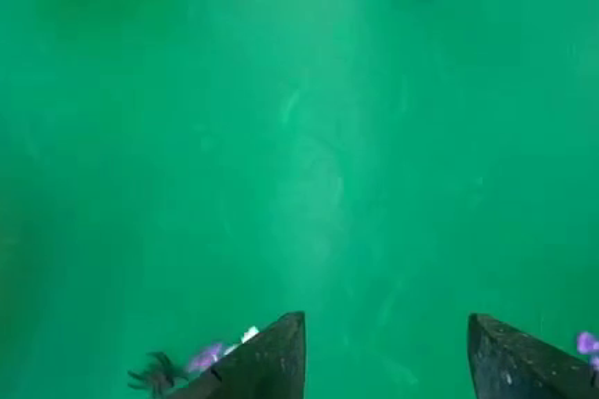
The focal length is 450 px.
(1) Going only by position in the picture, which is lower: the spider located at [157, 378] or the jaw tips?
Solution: In the picture, the spider located at [157, 378] appears lower than the jaw tips.
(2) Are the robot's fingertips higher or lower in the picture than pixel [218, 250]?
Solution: The robot's fingertips are lower in the picture.
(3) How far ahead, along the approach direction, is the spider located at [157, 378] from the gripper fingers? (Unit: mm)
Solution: Estimated 117 millimetres.
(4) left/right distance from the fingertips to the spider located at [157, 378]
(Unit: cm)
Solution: 11.8 centimetres left or so.
